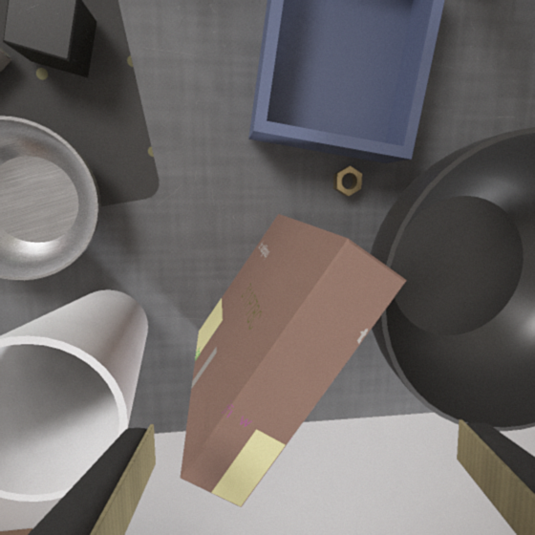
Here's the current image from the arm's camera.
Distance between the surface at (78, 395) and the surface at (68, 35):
18.6 centimetres
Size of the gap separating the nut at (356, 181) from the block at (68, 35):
15.7 centimetres
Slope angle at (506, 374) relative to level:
59 deg
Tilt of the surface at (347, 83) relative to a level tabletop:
0 deg
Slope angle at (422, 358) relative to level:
47 deg
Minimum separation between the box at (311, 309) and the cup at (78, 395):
2.3 centimetres
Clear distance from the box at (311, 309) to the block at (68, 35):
13.6 centimetres
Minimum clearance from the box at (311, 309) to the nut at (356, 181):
3.4 centimetres
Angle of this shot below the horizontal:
77 deg
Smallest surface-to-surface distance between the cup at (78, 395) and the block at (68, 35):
12.2 centimetres
